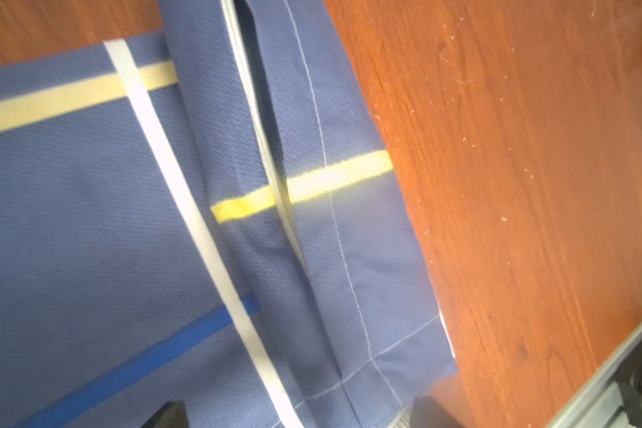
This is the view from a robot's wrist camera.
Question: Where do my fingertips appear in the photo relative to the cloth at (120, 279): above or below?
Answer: In the photo, the fingertips are below the cloth at (120, 279).

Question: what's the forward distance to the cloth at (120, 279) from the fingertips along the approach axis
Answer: 4 cm more.

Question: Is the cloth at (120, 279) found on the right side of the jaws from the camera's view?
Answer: no

